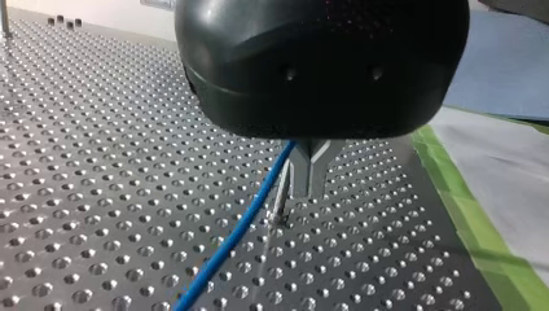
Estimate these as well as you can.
Say how far the thin post located at <279, 202> is from pixel <12, 166>.
A) 522 millimeters
B) 195 millimeters
C) 319 millimeters
D) 119 millimeters
B

What's the depth of pixel <12, 166> in this frame?
A) 286 millimeters
B) 69 millimeters
C) 141 millimeters
D) 580 millimeters
A

Is pixel <273, 96> more remote from the camera than the thin post located at <279, 202>?
A) Yes
B) No
B

